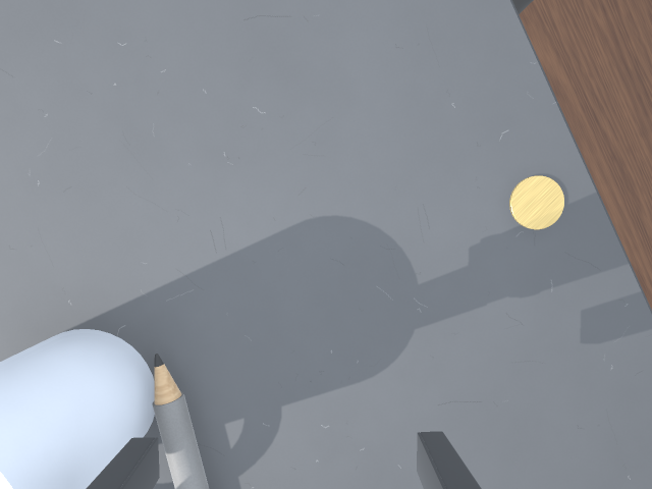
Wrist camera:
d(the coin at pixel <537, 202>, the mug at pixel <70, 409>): 210 mm
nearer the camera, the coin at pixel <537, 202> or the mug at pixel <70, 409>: The mug
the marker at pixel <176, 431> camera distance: 202 mm
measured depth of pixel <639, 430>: 218 mm
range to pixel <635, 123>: 819 mm
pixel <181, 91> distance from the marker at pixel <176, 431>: 156 mm
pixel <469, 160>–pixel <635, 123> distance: 817 mm
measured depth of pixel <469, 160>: 206 mm
